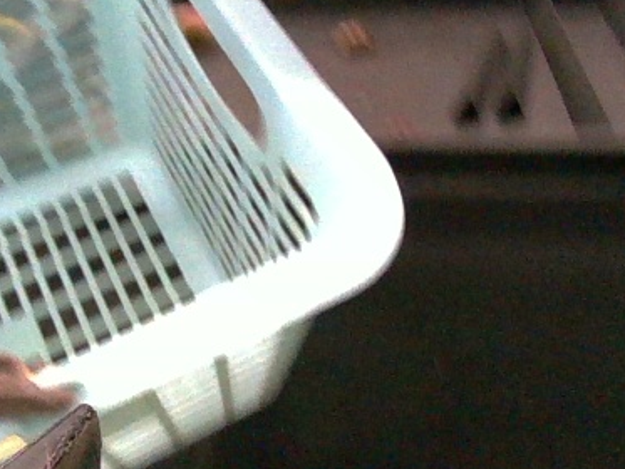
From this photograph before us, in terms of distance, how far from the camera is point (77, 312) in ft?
1.333

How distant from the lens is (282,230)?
0.286 metres

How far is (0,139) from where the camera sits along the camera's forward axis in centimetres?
42.0

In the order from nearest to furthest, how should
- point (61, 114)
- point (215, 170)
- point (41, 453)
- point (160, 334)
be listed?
point (41, 453)
point (160, 334)
point (215, 170)
point (61, 114)

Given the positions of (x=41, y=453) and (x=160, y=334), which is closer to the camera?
(x=41, y=453)

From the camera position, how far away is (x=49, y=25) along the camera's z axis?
0.387m

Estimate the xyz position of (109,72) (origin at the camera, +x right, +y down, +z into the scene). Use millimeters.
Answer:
(-126, -100, 425)

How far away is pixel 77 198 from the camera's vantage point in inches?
18.05

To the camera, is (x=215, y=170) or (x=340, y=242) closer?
(x=340, y=242)

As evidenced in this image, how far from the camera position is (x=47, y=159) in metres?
0.446

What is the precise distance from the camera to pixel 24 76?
40.0 centimetres

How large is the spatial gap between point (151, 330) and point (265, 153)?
105 mm

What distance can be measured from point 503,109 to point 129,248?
768 millimetres

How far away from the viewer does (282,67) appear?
262 mm

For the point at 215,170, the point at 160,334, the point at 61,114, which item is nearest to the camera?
the point at 160,334

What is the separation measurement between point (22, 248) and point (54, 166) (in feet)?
0.193

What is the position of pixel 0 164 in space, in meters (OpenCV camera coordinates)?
(-0.199, -0.044, 0.431)

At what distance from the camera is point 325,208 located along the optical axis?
232mm

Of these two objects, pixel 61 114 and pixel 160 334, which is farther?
pixel 61 114

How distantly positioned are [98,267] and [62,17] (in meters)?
0.154

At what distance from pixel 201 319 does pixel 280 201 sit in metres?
0.090

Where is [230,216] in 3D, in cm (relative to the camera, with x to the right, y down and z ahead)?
(-4.3, -0.9, 35.2)
